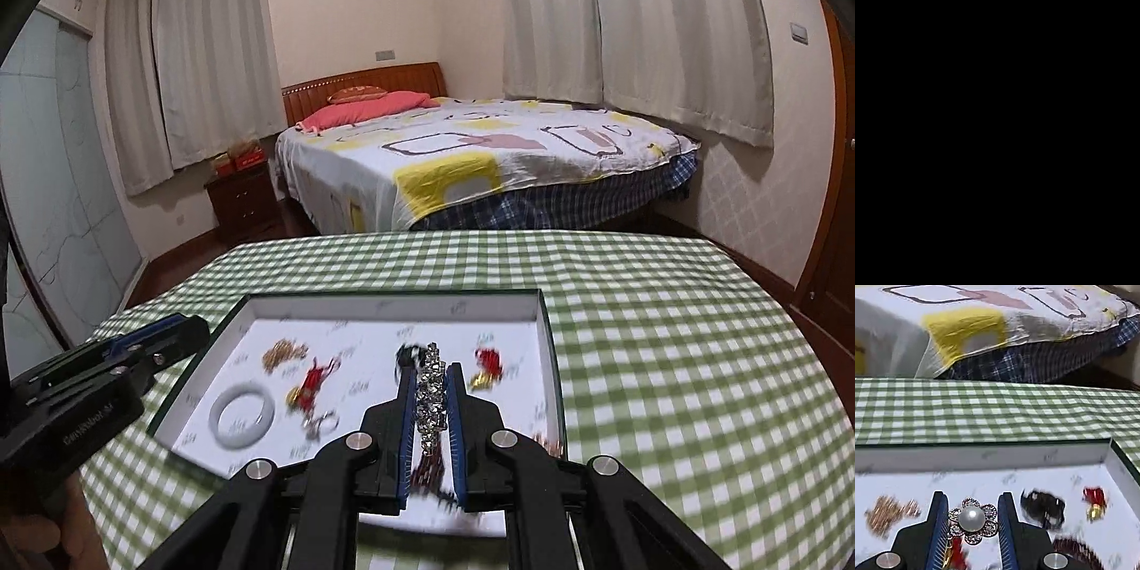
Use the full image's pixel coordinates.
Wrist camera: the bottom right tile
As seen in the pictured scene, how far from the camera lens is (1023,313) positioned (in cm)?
71.8

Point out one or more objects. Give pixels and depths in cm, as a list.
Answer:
- pearl flower brooch (972, 519): 12.5 cm

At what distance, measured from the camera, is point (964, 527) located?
12.4 centimetres

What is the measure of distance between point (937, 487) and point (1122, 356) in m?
1.687

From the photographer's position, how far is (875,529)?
0.793 feet

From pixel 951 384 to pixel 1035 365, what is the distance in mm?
396

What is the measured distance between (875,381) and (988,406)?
0.198 m

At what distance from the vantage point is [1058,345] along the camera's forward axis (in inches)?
35.70

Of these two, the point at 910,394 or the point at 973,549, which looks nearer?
the point at 973,549

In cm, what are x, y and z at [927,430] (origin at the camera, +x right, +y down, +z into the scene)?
(-9.1, 0.4, 39.2)

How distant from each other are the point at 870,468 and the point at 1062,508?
19.4 centimetres

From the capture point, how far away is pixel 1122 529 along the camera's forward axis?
28.2 cm

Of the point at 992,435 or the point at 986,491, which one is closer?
the point at 986,491

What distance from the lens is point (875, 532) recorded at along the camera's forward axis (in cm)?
23.9

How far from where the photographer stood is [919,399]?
46.5 cm

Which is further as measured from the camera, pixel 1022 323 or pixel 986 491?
pixel 1022 323

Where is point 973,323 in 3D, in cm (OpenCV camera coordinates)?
(-4.5, -20.6, 59.0)

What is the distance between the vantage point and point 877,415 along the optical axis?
0.413 metres
